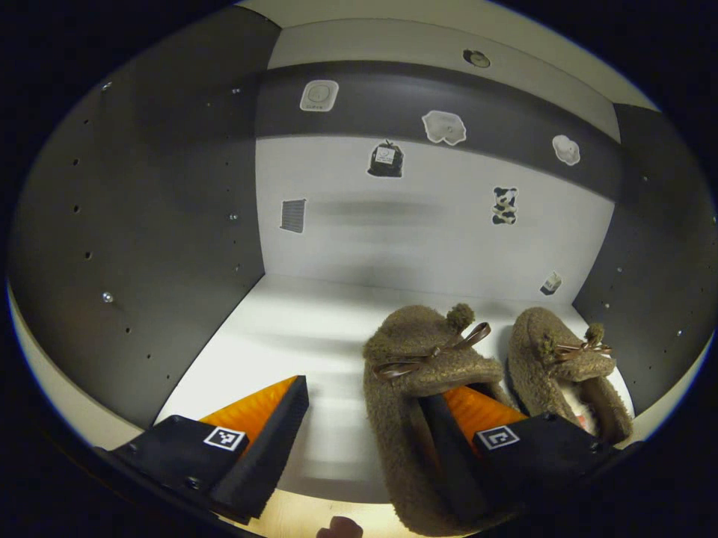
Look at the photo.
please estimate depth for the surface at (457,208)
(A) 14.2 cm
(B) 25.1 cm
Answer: B
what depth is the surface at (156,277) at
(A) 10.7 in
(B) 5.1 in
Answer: B
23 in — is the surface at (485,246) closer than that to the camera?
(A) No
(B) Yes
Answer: B
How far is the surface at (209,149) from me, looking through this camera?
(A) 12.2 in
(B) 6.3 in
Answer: B
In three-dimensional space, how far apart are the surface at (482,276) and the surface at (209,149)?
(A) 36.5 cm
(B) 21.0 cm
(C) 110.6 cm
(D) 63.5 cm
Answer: A
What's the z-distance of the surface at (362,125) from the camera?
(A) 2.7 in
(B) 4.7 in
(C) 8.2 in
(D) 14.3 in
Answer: C
